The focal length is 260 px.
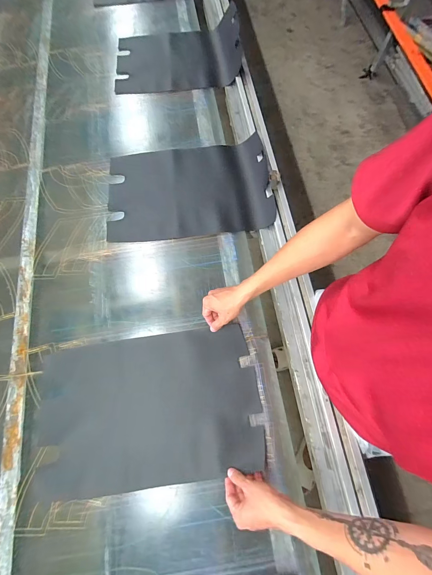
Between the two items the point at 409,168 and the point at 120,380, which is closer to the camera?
the point at 409,168

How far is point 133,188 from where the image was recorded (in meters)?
0.763

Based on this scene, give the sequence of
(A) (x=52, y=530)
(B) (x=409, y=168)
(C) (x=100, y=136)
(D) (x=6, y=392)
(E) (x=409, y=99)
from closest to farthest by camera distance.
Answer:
1. (B) (x=409, y=168)
2. (A) (x=52, y=530)
3. (D) (x=6, y=392)
4. (C) (x=100, y=136)
5. (E) (x=409, y=99)

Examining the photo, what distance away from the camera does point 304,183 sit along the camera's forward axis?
168.5 cm

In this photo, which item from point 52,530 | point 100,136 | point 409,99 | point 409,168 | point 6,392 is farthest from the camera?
point 409,99

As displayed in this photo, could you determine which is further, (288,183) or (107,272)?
(288,183)

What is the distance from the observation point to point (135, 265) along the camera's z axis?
2.323ft

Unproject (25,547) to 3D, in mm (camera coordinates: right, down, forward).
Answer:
(-372, 509, 521)

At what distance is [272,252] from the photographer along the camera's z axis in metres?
0.710

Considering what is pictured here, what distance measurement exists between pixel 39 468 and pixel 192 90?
1.149m

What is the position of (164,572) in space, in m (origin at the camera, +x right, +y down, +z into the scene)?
(-0.100, 0.548, 0.517)

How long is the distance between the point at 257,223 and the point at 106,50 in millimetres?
964

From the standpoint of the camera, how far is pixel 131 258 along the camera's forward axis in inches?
28.13

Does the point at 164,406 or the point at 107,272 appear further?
the point at 107,272

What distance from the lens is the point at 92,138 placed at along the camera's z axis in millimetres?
850

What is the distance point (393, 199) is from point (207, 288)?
45.4 centimetres

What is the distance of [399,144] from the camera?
31.6cm

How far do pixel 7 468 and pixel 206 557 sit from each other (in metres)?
0.455

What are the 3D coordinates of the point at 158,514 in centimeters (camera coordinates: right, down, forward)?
(-11.6, 46.0, 54.2)

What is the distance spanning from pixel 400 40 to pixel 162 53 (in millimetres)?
1541

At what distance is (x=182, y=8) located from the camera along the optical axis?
104.6cm

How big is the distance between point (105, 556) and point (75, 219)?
0.782 meters

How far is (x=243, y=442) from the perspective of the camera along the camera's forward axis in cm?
57.2
